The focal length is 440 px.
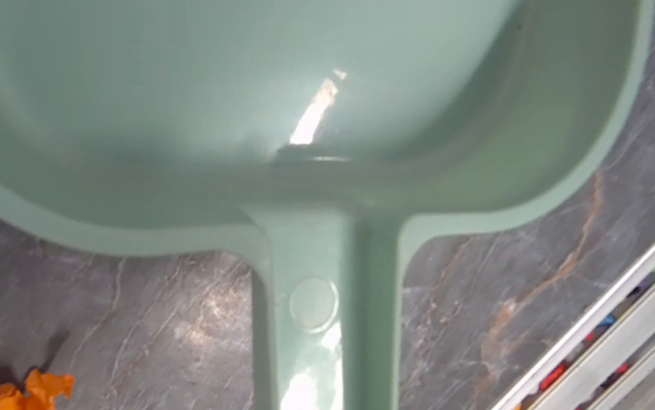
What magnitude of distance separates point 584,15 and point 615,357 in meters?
0.157

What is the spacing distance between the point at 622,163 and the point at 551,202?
0.288ft

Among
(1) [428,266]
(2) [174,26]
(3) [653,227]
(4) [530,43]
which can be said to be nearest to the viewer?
(2) [174,26]

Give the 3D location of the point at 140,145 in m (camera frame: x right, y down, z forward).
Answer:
(-0.044, -0.013, 0.099)

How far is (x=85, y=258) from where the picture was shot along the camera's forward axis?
11.8cm

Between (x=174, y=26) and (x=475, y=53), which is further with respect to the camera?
(x=475, y=53)

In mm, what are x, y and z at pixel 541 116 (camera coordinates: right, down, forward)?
(49, -19, 117)

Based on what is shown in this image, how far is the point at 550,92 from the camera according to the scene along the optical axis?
118mm

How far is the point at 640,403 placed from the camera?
226 millimetres

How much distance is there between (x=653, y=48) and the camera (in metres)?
0.156

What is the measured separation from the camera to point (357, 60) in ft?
0.382

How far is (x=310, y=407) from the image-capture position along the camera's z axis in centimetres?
9.1

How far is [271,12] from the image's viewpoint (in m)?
0.108

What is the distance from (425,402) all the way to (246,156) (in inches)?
4.96

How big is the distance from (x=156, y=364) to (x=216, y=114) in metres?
0.081

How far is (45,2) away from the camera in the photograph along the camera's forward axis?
0.293ft

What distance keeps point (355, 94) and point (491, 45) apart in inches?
1.46

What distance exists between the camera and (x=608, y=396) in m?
0.223

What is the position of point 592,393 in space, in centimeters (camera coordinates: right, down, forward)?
(12.1, 8.3, 22.4)

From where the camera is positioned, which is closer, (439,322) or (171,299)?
(171,299)

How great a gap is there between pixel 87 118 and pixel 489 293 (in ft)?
0.471

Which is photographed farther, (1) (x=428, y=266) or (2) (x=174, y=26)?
(1) (x=428, y=266)

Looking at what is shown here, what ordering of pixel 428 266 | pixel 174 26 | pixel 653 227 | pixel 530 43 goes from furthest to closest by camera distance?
pixel 653 227 → pixel 428 266 → pixel 530 43 → pixel 174 26
